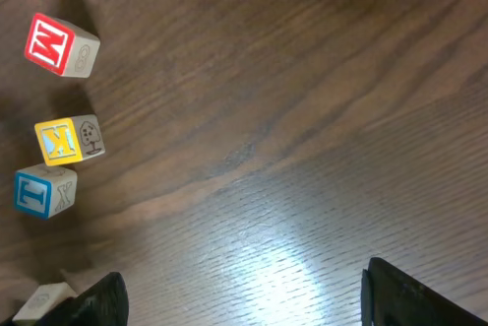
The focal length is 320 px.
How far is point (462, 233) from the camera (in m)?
0.225
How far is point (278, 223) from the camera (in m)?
0.243
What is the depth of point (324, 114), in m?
0.219
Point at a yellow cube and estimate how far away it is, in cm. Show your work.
Location: (68, 136)
Edges: (65, 118), (74, 162)
Size in pixels = sqrt((74 - 65)^2 + (162 - 118)^2) = 45 px
Actual size ≈ 3.0 cm
Depth = focal length * actual size / size in pixels = 320 * 3.0 / 45 = 21.3 cm
